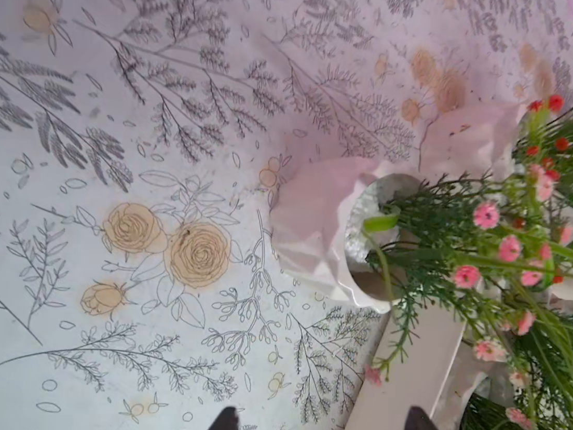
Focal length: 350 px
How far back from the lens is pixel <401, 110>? I'd estimate 11.4 in.
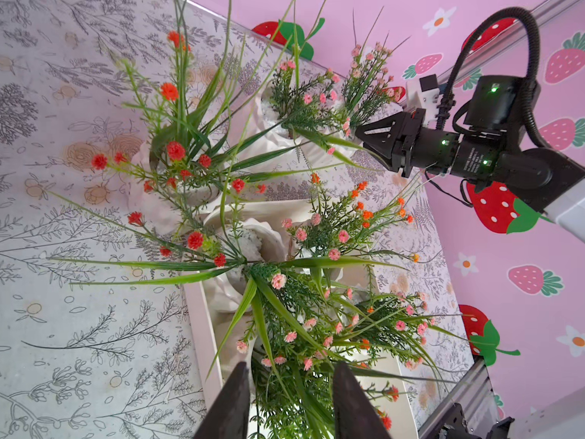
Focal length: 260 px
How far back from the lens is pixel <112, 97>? I'd estimate 11.6 in.
